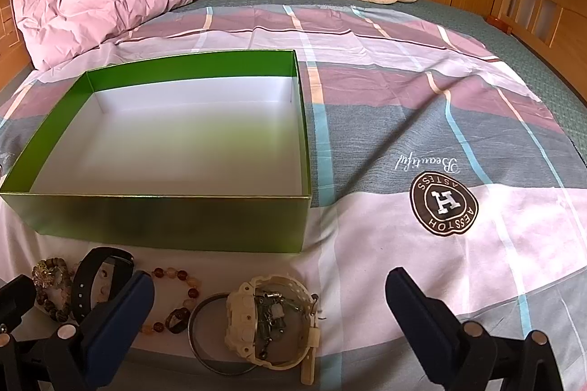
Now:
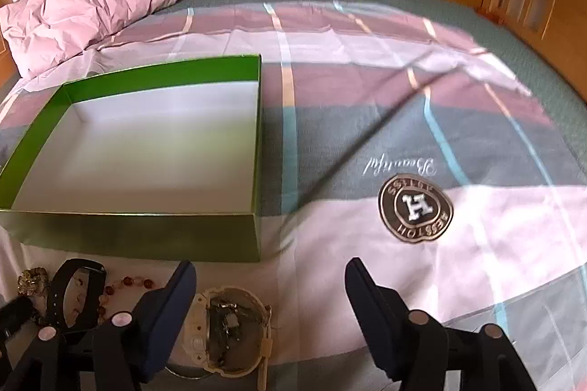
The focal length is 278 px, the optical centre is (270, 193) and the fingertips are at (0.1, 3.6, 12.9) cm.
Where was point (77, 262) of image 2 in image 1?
[104, 251]
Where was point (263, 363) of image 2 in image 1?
[310, 354]
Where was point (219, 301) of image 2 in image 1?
[263, 291]
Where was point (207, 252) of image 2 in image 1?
[246, 241]
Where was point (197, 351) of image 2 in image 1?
[245, 342]
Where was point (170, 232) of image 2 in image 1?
[207, 219]
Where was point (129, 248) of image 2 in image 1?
[158, 238]
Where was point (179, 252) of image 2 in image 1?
[216, 241]
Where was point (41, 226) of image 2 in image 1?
[61, 214]
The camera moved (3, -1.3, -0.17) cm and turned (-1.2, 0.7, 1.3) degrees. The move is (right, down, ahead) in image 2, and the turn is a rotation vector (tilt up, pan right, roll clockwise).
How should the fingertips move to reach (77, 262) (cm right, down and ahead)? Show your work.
Same point in image 1: (104, 251)
Lens distortion: too large to triangulate
Depth by eye: about 17.5 cm
Right of the camera: about -15.2 cm
Down from the camera: about 5.5 cm
From the fingertips = (right, down, depth) - fingertips = (-15.2, 5.5, 17.5) - (0.1, 3.6, 12.9) = (-15.3, 1.9, 4.6) cm
Between the fingers? no
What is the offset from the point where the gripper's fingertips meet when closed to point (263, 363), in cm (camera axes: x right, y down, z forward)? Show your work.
Same point in image 1: (310, 354)
Lens distortion: too large to triangulate
Depth by eye: about 15.8 cm
Right of the camera: about -0.5 cm
Down from the camera: about 11.2 cm
From the fingertips = (right, down, depth) - fingertips = (-0.5, 11.2, 15.8) - (0.1, 3.6, 12.9) = (-0.6, 7.6, 2.9) cm
Between the fingers? no
